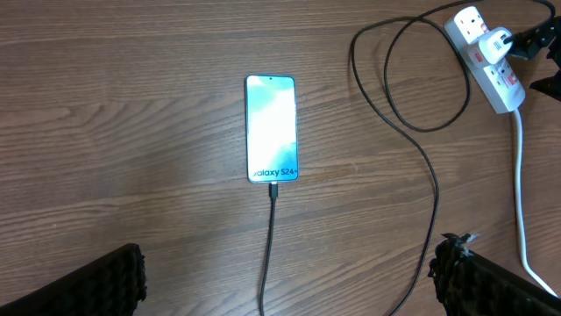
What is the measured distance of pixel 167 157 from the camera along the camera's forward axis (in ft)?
1.28

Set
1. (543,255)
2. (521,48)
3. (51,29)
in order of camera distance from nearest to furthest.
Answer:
(51,29) < (521,48) < (543,255)

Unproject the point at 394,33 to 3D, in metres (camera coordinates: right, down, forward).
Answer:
(0.197, -0.218, 0.495)

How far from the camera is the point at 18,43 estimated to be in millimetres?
354

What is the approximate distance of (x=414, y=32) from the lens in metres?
0.51

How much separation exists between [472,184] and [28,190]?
2.262 ft

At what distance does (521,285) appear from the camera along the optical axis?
65 mm

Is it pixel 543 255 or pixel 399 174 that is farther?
pixel 543 255

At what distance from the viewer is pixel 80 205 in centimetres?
36.1

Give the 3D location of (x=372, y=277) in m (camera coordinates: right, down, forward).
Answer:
(0.150, 0.194, 0.462)

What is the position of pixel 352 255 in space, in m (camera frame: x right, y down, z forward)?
(0.115, 0.155, 0.455)

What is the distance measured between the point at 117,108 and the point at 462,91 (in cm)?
57.8

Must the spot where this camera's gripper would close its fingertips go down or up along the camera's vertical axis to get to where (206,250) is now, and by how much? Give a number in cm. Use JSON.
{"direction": "down", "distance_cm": 9.5}

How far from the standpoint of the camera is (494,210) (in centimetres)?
53.3

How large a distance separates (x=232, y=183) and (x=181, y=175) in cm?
7.2

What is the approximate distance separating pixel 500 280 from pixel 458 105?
546mm

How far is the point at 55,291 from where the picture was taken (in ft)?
0.21

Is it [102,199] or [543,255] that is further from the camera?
[543,255]

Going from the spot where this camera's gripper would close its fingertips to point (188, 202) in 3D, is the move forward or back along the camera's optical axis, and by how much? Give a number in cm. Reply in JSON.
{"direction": "forward", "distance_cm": 30.0}

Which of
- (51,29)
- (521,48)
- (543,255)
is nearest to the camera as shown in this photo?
(51,29)

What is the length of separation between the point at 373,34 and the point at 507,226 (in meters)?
0.44

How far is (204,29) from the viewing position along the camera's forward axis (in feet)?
1.35

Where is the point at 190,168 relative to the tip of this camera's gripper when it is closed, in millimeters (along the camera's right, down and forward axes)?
(-125, -19, 303)

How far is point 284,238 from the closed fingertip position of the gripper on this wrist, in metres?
0.34

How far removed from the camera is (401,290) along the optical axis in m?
0.47

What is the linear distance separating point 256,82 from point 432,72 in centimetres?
32.7
